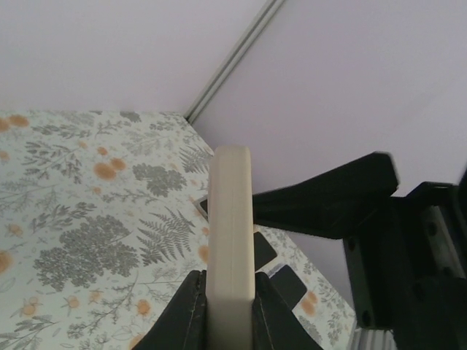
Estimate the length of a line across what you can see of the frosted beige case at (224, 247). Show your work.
Real span ≈ 1.1 cm
Edges: (209, 247), (253, 247)
Span in the image = 253 - 209 = 44 px
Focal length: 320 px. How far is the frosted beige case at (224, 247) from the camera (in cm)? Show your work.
Distance = focal length × real span / span in the image = 320 × 1.1 / 44 = 8.0 cm
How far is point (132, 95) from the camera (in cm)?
71.6
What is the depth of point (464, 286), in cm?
12.0
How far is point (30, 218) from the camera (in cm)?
41.6
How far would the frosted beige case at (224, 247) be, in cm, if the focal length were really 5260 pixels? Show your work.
Distance = focal length × real span / span in the image = 5260 × 1.1 / 44 = 131.5 cm
